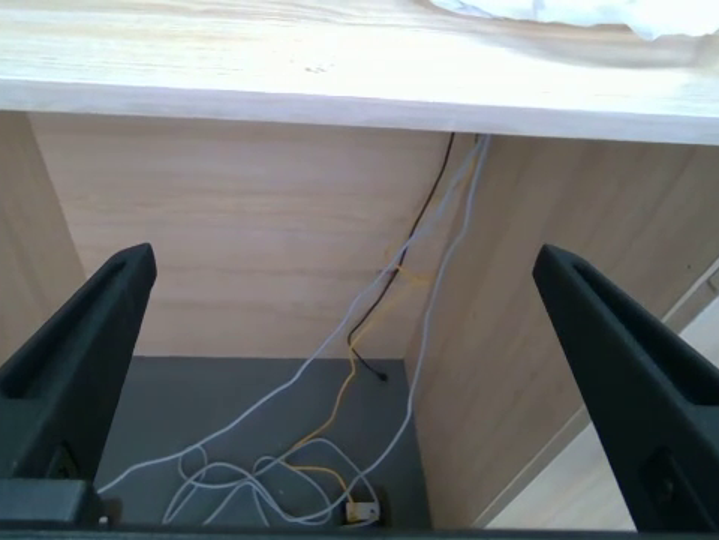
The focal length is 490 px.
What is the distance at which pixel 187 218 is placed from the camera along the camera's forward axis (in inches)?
34.56

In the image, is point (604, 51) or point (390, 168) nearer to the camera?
point (604, 51)

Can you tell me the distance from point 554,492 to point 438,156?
21.14 inches

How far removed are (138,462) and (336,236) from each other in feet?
2.091

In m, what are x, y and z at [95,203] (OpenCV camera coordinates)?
(-0.469, -0.118, 0.833)

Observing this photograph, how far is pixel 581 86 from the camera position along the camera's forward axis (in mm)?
321

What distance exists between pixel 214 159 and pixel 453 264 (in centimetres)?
47.1

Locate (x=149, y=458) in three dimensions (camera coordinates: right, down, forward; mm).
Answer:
(-450, 403, 1007)

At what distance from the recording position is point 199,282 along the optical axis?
0.999 m

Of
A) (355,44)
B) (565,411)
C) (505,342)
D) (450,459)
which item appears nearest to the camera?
(355,44)

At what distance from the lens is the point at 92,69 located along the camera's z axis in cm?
26.6

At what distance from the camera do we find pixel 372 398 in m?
1.171

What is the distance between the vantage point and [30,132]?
718 mm

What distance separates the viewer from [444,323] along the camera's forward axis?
0.987m

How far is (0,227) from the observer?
64.6 cm

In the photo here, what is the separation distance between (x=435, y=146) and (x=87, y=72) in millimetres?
635

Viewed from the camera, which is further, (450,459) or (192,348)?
(192,348)

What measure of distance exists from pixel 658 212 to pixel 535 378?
281mm

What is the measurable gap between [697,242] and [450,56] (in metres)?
0.283

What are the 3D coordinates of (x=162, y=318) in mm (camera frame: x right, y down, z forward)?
(-444, 110, 1071)

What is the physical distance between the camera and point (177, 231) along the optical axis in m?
0.898

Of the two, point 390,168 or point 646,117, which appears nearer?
point 646,117

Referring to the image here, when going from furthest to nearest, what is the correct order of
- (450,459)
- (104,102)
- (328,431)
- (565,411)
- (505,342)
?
1. (328,431)
2. (450,459)
3. (505,342)
4. (565,411)
5. (104,102)
